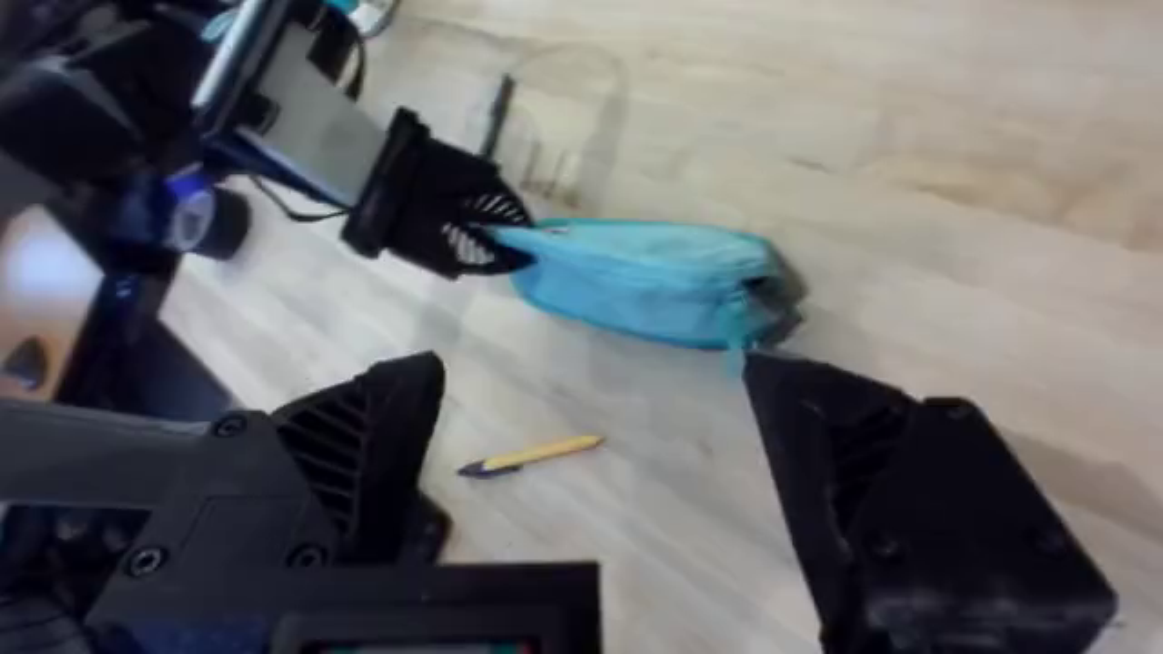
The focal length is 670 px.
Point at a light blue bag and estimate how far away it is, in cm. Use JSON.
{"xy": [664, 282], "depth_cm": 40.7}
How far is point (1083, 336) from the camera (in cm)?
35.5
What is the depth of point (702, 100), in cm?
51.8
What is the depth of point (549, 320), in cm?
55.8
